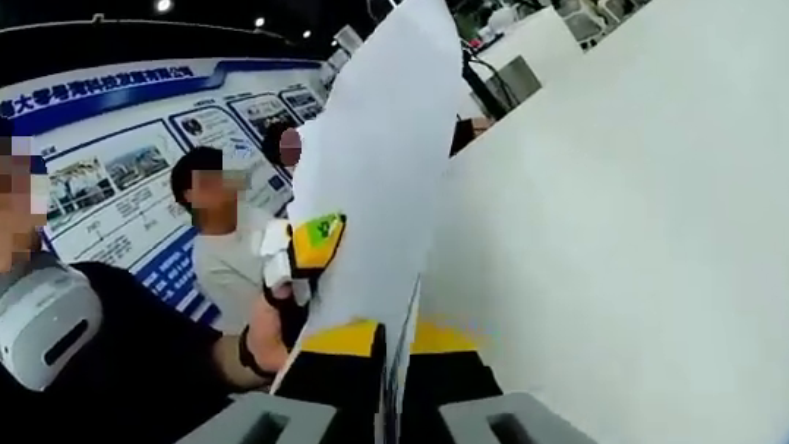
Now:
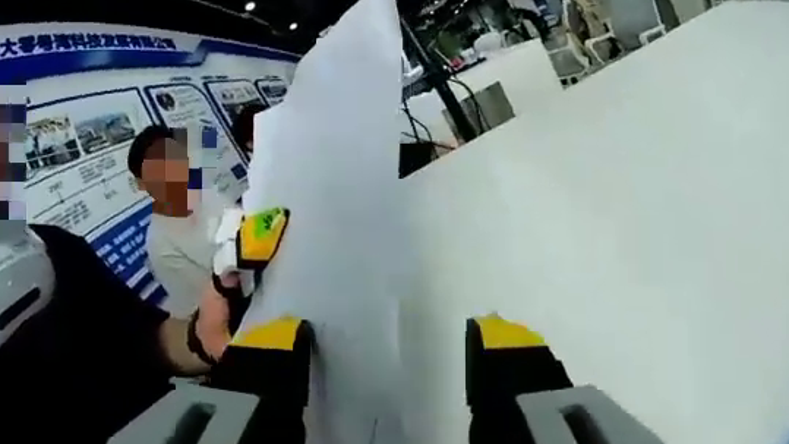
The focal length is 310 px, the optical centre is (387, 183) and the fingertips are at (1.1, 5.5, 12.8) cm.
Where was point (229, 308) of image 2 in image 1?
[280, 320]
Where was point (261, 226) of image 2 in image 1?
[316, 234]
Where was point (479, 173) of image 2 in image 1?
[511, 152]
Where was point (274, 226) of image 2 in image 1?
[332, 232]
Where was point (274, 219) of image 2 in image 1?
[331, 225]
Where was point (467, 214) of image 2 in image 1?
[507, 195]
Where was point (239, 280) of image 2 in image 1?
[292, 290]
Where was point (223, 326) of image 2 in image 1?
[276, 338]
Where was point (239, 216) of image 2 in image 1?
[284, 226]
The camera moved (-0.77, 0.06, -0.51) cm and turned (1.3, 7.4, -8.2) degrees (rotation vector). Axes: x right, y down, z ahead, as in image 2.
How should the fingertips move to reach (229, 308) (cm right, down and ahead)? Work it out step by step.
In image 1: (280, 320)
Lens distortion: too large to triangulate
Depth by eye ≈ 24.8 cm
Right of the camera ≈ -14.9 cm
Down from the camera ≈ 11.8 cm
Offset = (right, down, depth) - fingertips = (-14.9, 11.8, 24.8) - (1.1, 5.5, 12.8) = (-16.0, 6.3, 12.0) cm
Between the fingers? no
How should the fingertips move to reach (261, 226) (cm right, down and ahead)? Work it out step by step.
In image 1: (316, 234)
Lens distortion: too large to triangulate
Depth by eye ≈ 19.2 cm
Right of the camera ≈ -8.3 cm
Down from the camera ≈ 2.8 cm
Offset = (right, down, depth) - fingertips = (-8.3, 2.8, 19.2) - (1.1, 5.5, 12.8) = (-9.4, -2.7, 6.4) cm
Between the fingers? no
